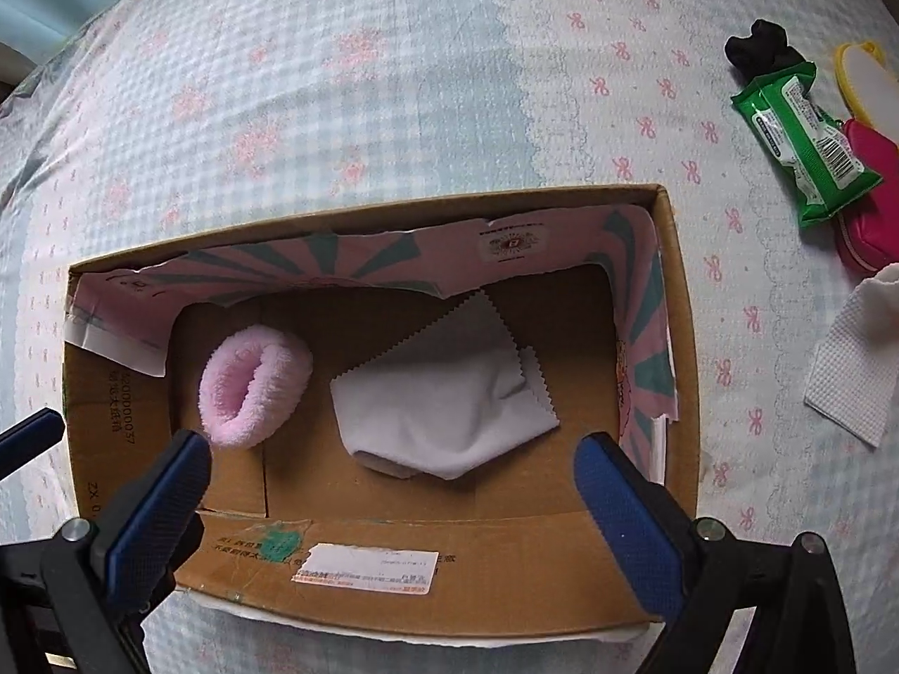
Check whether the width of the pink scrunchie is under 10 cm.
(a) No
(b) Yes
b
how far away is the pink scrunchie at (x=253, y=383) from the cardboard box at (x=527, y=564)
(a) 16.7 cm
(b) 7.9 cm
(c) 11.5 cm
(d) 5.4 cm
a
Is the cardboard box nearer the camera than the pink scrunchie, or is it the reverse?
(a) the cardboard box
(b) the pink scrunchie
a
